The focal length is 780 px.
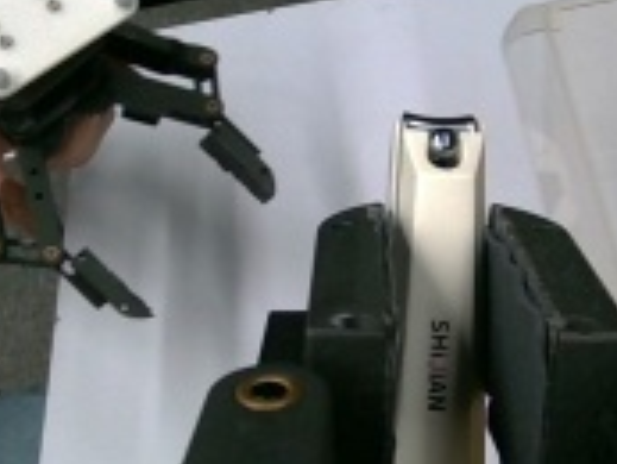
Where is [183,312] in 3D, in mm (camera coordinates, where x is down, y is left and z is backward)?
(42, 65, -413)

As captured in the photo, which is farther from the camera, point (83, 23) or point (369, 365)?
point (83, 23)

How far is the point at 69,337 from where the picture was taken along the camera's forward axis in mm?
416

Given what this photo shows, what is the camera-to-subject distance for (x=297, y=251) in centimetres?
41.8

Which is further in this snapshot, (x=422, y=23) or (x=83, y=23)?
(x=422, y=23)

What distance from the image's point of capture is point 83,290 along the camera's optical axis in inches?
12.68

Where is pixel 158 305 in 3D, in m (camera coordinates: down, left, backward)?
(0.038, 0.078, -0.417)

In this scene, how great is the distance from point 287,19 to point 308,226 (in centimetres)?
15.8

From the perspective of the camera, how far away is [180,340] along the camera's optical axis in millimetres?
404

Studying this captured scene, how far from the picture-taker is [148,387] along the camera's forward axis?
0.40 meters

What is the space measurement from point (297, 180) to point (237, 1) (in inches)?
35.76

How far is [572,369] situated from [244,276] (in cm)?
35.2

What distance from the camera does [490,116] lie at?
1.437ft

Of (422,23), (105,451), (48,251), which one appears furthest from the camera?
(422,23)

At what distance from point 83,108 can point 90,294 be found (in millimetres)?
80

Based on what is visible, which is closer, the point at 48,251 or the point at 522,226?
the point at 522,226

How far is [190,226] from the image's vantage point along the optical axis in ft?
1.44

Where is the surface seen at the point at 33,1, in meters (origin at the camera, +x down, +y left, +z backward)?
(-0.079, 0.094, -0.271)

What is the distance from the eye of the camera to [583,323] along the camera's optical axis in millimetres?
72

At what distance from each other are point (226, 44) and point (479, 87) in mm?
166

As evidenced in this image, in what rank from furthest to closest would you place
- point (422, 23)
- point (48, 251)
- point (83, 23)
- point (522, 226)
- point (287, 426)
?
point (422, 23), point (48, 251), point (83, 23), point (522, 226), point (287, 426)

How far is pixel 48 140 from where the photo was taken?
33.3 cm

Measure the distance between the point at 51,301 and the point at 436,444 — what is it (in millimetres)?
1134
